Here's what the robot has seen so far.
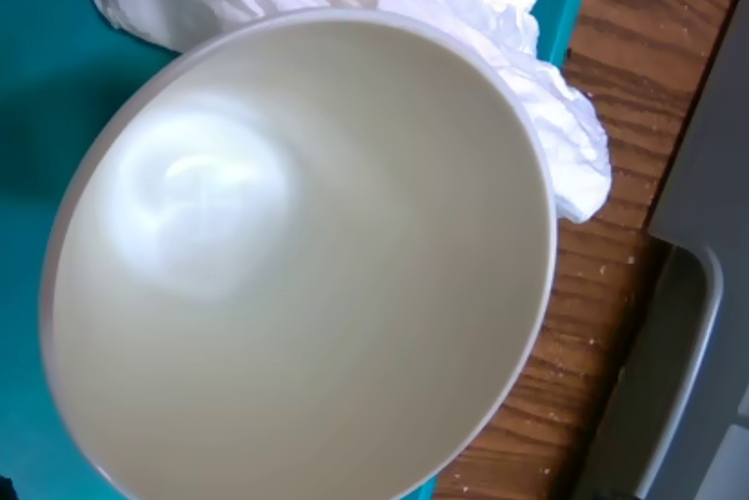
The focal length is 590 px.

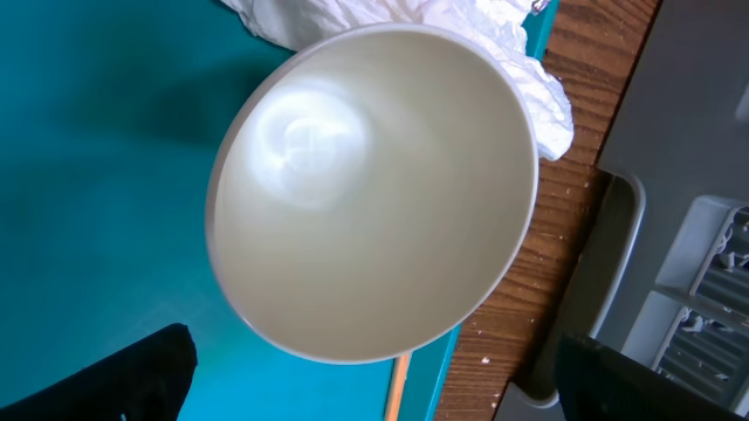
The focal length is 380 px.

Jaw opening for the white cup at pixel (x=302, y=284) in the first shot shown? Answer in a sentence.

The white cup at pixel (x=302, y=284) in the first shot shown is roughly 0.073 m across.

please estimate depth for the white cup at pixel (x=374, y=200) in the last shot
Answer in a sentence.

The scene depth at the white cup at pixel (x=374, y=200) in the last shot is 0.131 m.

